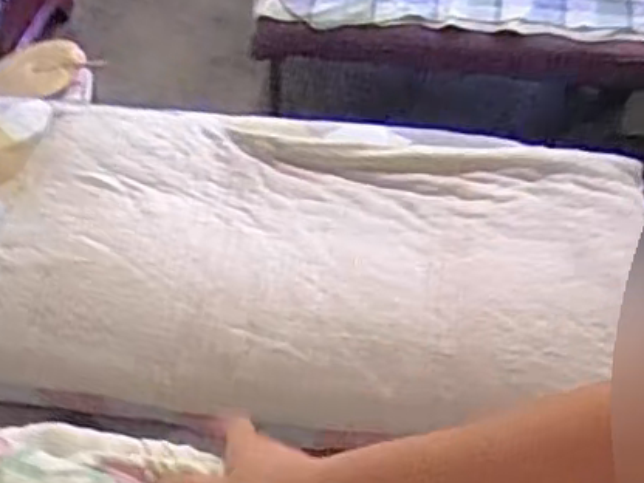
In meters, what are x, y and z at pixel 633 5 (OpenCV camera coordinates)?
(0.721, -0.547, 2.212)

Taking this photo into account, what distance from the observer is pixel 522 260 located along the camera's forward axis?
113.7 centimetres

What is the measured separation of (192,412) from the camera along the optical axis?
1050mm

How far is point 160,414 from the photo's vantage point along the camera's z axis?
3.528 ft

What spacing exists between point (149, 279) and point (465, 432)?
0.651 meters

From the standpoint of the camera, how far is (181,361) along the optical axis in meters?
1.031

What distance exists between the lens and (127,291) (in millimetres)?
1078

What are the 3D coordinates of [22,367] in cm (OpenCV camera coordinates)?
(-36.3, 15.3, 103.8)

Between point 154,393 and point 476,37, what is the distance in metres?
1.417

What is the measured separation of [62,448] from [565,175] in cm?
85.8

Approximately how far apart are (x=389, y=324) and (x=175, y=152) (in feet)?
1.423

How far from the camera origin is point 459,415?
1.019 metres

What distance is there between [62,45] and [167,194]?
1.230 metres

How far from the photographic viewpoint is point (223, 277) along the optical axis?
43.83 inches

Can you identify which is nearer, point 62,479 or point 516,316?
point 62,479

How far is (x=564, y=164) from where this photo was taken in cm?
127.9

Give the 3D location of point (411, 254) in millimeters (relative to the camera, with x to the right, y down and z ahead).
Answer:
(110, 18, 1149)

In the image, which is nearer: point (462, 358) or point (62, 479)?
point (62, 479)

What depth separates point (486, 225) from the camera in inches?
46.49

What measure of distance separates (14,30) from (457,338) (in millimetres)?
1814
